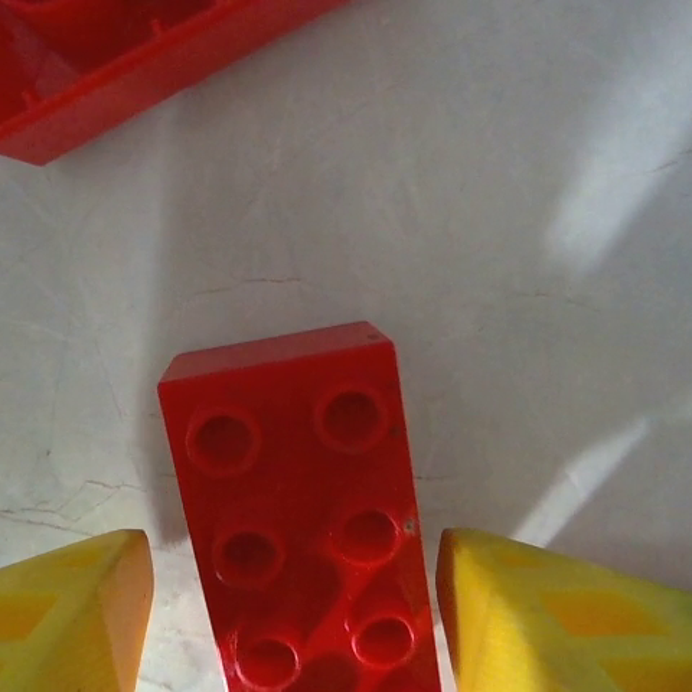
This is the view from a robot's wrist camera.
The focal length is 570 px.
Tell me the gap between the fingertips and the red lego seen at x=286, y=426. Give it in inches.
approximately 1.2 in
